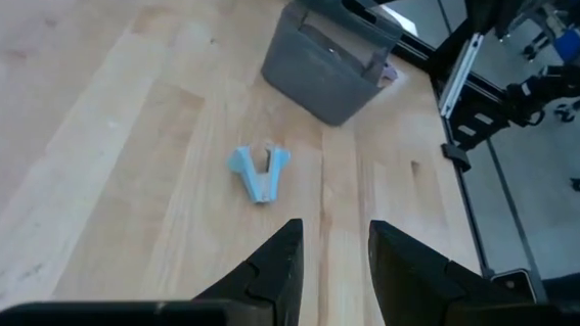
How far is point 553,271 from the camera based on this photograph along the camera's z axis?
205.6 cm

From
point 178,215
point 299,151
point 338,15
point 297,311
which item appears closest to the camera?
point 297,311

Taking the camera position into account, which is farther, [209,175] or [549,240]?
[549,240]

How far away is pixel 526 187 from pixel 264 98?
285.0cm

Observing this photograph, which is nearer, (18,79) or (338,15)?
(18,79)

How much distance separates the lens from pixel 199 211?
0.28 m

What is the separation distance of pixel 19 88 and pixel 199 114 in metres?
0.14

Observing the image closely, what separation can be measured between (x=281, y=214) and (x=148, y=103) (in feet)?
0.53

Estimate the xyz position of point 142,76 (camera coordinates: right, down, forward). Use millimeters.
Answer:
(-142, -84, 326)

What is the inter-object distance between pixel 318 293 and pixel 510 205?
2506mm

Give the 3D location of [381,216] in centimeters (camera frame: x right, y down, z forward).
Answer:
(10.3, 6.0, 37.0)

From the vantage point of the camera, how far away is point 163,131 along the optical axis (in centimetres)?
30.3

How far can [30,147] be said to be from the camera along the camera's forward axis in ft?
0.81

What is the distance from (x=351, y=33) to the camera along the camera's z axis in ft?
1.72

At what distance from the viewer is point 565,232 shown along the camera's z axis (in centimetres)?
238.4

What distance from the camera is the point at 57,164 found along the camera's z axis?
248 mm

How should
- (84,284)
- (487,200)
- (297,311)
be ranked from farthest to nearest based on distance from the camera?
(487,200) > (84,284) > (297,311)

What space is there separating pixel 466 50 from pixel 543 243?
2.30 metres

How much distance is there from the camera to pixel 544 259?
2090 mm

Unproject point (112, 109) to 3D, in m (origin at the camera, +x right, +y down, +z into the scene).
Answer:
(-0.153, -0.046, 0.291)

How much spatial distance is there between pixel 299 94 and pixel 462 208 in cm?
27.7

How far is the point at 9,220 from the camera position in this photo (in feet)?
0.71

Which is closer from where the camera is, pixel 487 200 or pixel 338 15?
pixel 338 15
